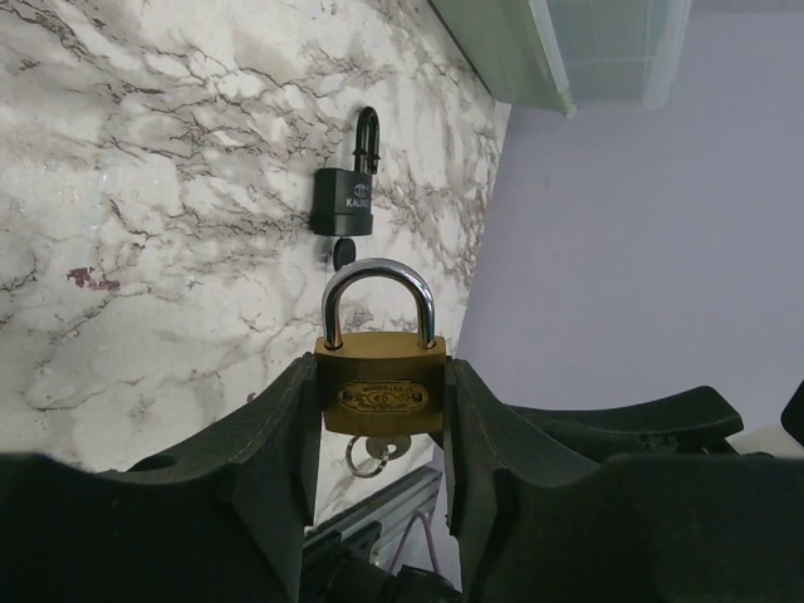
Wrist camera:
I'm curious how wide the brass padlock at (381, 380) is. A rough figure will do.
Approximately 4 cm.
Hey, which is nearer the camera, the black padlock at (342, 191) or the brass padlock at (381, 380)?
The brass padlock is closest.
